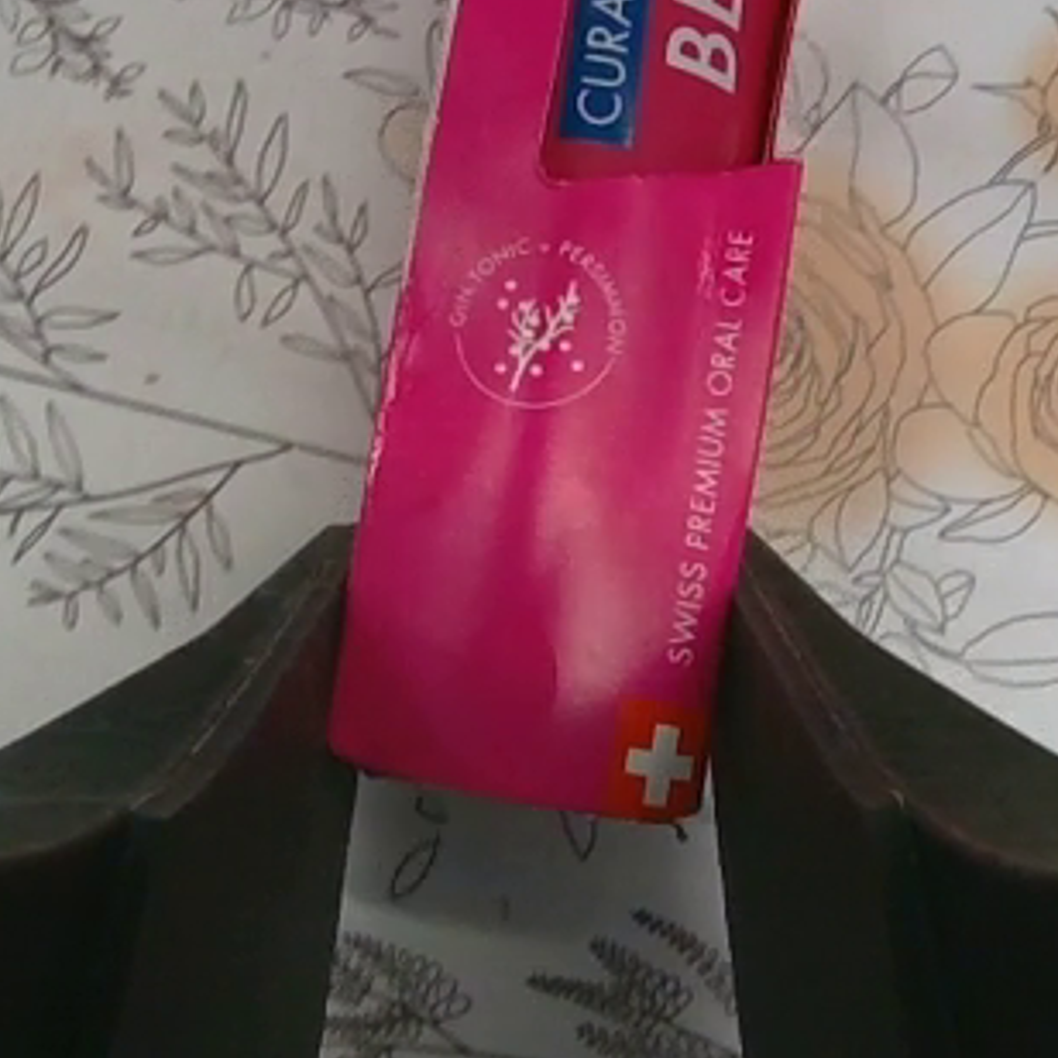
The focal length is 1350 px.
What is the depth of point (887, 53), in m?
0.169
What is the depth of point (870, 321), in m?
0.164
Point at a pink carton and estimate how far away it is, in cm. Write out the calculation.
Location: (558, 499)
Edge pixels: (434, 130), (797, 190)
Span in the image = √((797 − 434)² + (190 − 130)²) = 368 px
Actual span ≈ 3.5 cm
Depth = focal length × actual span / span in the image = 1350 × 3.5 / 368 = 12.8 cm
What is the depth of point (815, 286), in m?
0.164
